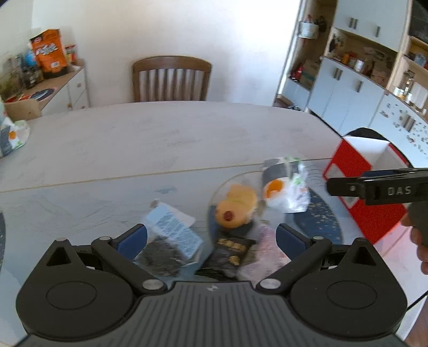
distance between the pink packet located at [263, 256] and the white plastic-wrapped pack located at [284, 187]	12.8 cm
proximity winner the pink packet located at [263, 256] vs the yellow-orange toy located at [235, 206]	the pink packet
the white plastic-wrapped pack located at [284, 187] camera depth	30.3 cm
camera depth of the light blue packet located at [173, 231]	22.3 cm
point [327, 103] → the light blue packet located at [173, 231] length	262.5 cm
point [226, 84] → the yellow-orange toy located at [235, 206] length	115.6 cm
